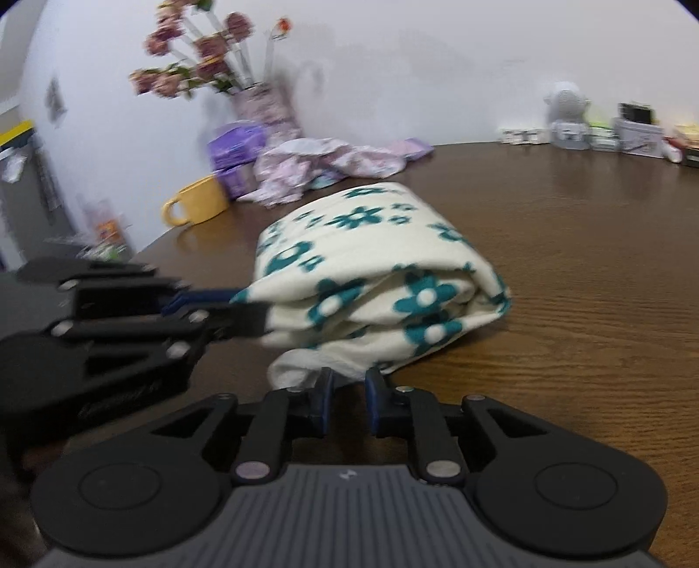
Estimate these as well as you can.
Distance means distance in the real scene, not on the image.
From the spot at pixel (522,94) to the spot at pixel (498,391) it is 64 centimetres.
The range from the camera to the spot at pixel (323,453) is 15 centimetres.
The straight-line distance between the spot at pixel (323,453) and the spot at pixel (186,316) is 9 centimetres.
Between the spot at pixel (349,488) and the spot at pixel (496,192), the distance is 39 centimetres.
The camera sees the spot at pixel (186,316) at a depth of 13 centimetres.
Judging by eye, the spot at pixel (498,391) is 15 centimetres from the camera.
